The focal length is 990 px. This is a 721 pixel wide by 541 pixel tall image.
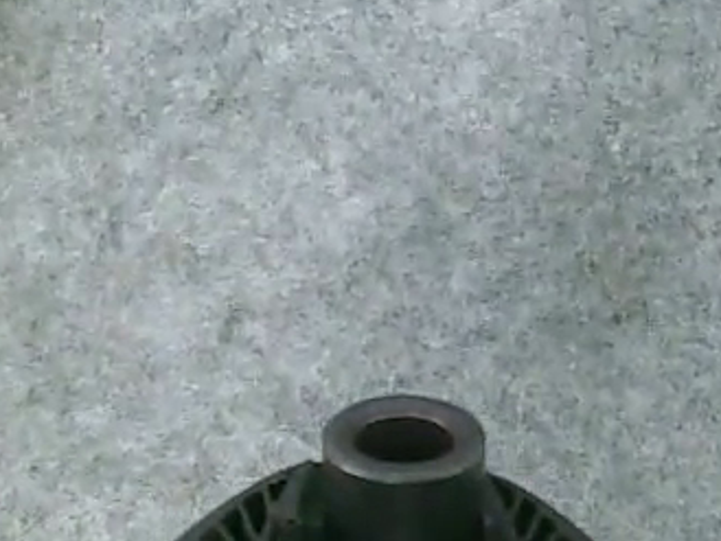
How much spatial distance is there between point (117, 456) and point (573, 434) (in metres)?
0.127

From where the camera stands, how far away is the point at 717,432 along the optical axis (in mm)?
253

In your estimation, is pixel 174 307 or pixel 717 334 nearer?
pixel 717 334

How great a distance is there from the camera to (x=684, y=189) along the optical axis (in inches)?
10.82

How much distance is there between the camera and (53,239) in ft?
1.008

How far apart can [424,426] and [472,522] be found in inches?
0.61

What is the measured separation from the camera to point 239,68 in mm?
313

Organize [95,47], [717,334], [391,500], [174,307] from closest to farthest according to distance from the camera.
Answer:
[391,500] < [717,334] < [174,307] < [95,47]

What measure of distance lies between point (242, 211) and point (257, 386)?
0.053 metres

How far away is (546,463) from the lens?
0.850ft

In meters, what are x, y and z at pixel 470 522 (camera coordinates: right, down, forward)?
(0.014, 0.032, 0.122)

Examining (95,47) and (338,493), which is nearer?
(338,493)

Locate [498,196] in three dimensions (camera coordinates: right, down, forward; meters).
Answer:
(0.040, -0.022, 0.284)

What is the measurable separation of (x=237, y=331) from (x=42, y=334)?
5.8 cm

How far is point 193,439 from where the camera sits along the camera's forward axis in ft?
0.919

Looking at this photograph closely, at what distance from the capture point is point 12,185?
31.6 cm

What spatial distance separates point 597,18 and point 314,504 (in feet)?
0.700

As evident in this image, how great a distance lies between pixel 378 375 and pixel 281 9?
12.1 cm

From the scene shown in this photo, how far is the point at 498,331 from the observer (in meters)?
0.272

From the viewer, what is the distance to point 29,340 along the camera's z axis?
299 mm

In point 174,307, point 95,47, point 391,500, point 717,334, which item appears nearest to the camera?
point 391,500

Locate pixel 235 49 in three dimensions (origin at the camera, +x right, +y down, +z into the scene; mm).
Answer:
(-38, -68, 315)

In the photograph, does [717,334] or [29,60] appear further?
[29,60]
